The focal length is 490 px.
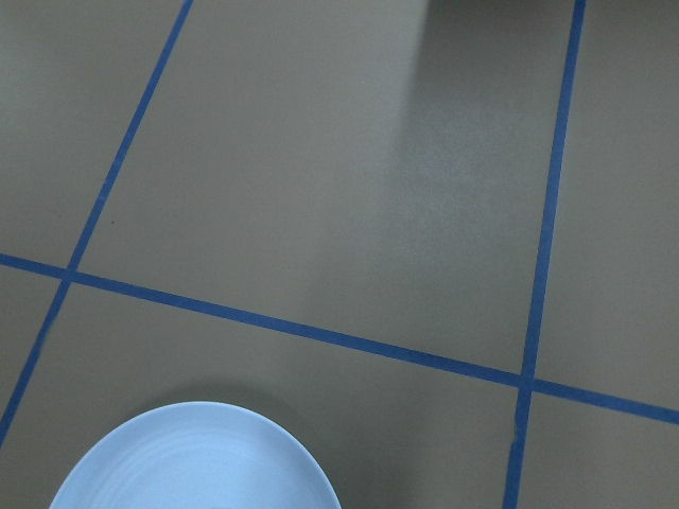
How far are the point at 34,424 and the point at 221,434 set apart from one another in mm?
160

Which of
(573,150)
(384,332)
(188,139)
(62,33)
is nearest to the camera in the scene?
(384,332)

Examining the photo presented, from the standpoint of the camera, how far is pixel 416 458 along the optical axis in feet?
1.213

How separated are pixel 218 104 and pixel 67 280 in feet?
0.702

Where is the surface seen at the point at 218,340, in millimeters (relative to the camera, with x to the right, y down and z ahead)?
(-102, 73, 408)

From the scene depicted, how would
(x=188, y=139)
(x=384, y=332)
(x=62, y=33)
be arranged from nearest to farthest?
(x=384, y=332) < (x=188, y=139) < (x=62, y=33)

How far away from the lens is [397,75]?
472 millimetres

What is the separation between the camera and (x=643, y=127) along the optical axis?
433mm

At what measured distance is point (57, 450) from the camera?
15.41 inches

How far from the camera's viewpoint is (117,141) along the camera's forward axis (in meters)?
0.475

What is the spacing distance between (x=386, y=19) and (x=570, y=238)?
27.8 cm

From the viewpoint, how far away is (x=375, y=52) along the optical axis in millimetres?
482

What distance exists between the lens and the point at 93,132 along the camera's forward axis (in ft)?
1.578

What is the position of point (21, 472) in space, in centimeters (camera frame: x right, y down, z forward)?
(-25.4, 17.5, 38.8)

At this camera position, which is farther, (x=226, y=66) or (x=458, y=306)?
(x=226, y=66)

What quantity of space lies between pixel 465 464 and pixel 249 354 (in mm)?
187

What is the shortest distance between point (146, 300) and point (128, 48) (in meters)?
0.273

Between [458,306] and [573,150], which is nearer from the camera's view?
[458,306]

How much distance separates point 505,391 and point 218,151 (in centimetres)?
32.8

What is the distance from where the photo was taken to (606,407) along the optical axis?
36.9cm

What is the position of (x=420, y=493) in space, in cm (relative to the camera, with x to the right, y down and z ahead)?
(5.9, 17.8, 36.2)

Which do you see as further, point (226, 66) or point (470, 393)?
point (226, 66)

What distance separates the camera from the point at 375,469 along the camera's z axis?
0.370m
